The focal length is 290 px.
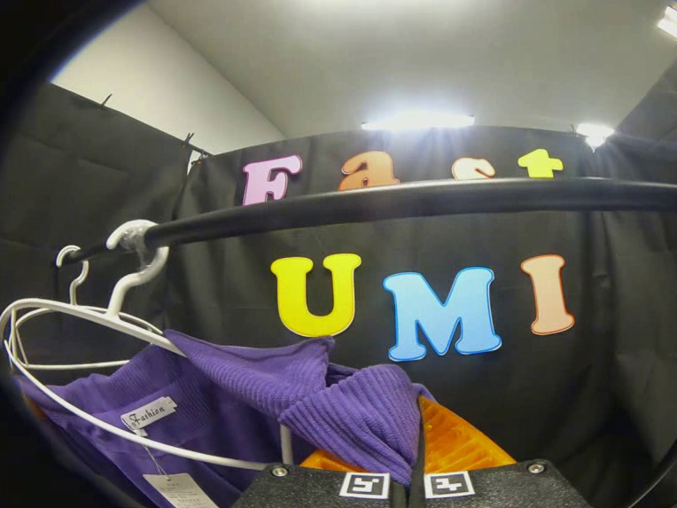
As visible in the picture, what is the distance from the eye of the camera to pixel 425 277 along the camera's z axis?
85.0cm

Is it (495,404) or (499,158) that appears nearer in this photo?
(495,404)

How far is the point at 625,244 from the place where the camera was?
0.558 m

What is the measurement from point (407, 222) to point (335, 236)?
0.819ft

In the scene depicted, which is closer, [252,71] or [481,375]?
[481,375]

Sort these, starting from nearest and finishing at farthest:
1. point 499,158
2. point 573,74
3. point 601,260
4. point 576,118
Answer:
point 601,260, point 499,158, point 573,74, point 576,118

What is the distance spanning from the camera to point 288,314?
919mm

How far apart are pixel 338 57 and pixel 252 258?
2.013m

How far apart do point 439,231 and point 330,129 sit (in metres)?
2.591

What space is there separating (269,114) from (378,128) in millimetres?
2043

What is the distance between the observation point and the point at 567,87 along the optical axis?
151.9cm

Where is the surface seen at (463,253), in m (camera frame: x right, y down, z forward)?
(0.398, -0.005, 0.840)

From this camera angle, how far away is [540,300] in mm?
713

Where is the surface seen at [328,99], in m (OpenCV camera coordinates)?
(-0.195, -1.696, 2.406)

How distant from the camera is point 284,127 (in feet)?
9.339

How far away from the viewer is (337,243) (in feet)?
3.159

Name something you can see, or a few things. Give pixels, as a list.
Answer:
- paper tag (185,499)
- neck label (148,413)
- sweater (218,392)

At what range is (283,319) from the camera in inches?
36.13
